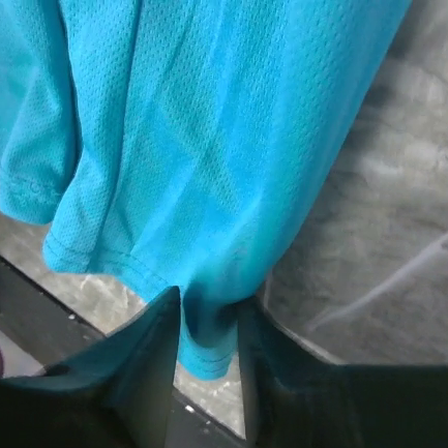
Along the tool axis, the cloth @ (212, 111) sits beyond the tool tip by 1.8 centimeters.
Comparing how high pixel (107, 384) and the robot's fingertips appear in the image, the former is lower.
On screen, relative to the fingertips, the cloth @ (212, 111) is higher.
